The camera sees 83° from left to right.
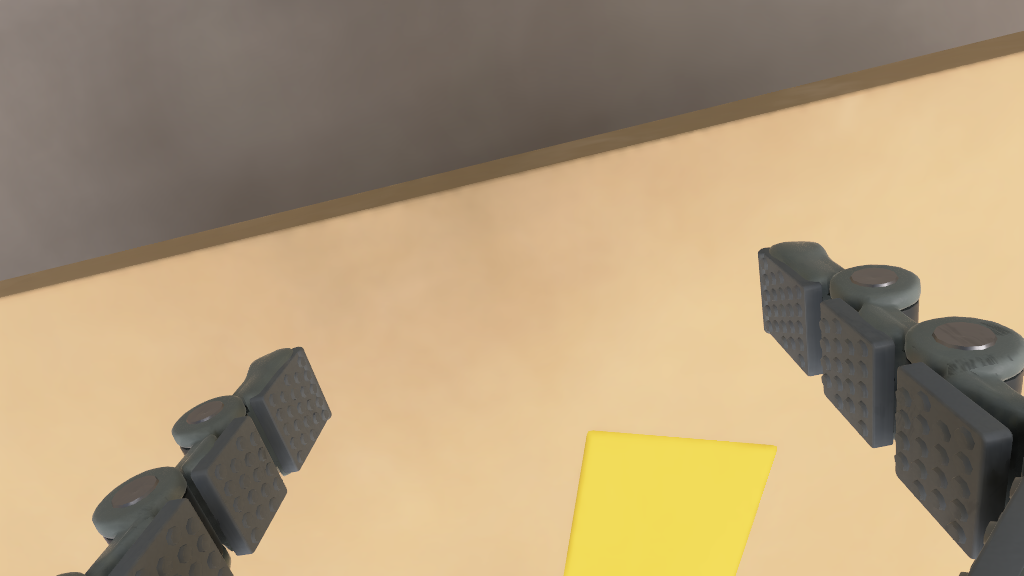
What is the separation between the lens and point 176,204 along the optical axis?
0.992 m

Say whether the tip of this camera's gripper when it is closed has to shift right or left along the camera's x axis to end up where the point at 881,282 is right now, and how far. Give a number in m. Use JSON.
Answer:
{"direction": "right", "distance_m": 0.065}

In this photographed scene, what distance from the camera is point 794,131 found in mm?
207

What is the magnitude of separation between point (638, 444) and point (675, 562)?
0.077 m

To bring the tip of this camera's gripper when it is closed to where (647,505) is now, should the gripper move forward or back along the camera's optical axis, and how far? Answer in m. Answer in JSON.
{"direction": "forward", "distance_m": 0.127}

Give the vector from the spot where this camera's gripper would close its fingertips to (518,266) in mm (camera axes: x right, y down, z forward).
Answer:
(-2, -21, 81)

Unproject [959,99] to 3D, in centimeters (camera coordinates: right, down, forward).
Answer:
(15.6, -6.6, 20.1)

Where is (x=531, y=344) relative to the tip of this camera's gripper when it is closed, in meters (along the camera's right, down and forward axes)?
(0.004, 0.011, 0.095)

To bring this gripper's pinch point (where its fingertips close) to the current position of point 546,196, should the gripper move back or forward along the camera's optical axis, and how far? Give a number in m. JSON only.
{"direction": "forward", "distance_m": 0.069}

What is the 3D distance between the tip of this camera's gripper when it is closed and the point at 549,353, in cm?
9.8

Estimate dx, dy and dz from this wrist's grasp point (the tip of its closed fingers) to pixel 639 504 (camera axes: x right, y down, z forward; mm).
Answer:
(56, 91, 127)

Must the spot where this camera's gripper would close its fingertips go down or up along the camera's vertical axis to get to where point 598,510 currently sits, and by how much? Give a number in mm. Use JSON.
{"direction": "down", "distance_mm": 95}

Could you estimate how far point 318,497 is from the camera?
0.918ft

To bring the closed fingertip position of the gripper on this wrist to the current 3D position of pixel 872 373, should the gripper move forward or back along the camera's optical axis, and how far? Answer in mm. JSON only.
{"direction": "back", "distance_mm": 53}

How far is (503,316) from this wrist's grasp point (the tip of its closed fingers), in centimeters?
9.0

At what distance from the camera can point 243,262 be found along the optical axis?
232 mm

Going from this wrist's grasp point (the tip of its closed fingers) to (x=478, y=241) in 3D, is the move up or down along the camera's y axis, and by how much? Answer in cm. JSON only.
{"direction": "up", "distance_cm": 3.1}

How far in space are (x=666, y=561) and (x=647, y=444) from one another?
0.074 m

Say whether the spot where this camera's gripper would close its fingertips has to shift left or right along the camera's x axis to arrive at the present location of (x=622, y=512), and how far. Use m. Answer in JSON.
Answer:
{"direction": "right", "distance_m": 0.049}

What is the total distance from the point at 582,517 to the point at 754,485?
8.2 cm
